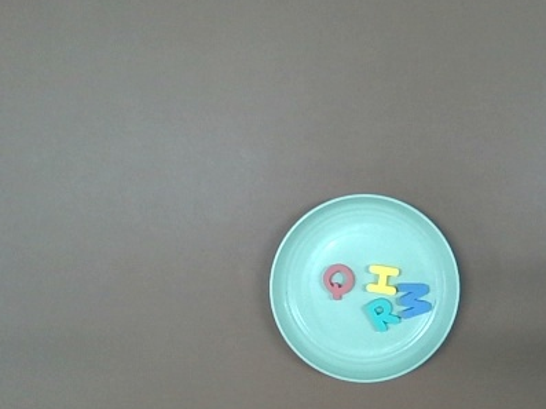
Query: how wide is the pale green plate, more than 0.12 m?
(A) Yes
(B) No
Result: (A)
